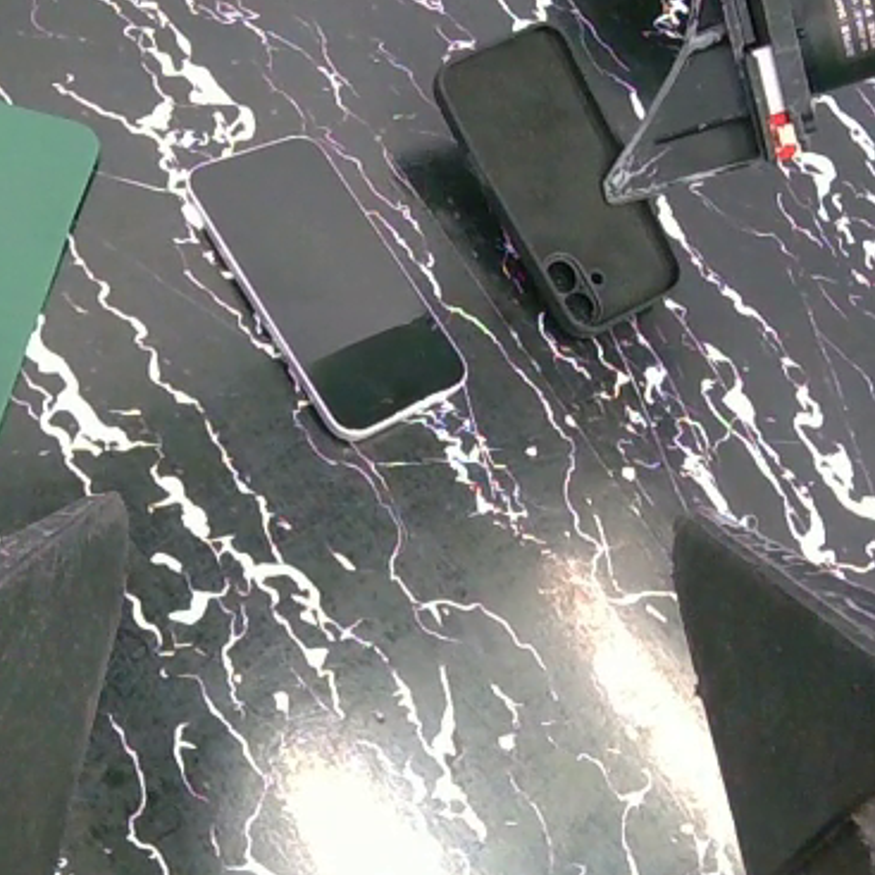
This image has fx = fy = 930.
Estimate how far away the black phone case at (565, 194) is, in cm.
46.7
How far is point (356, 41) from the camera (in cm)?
48.8
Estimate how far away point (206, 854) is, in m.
0.318
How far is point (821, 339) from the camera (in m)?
0.503
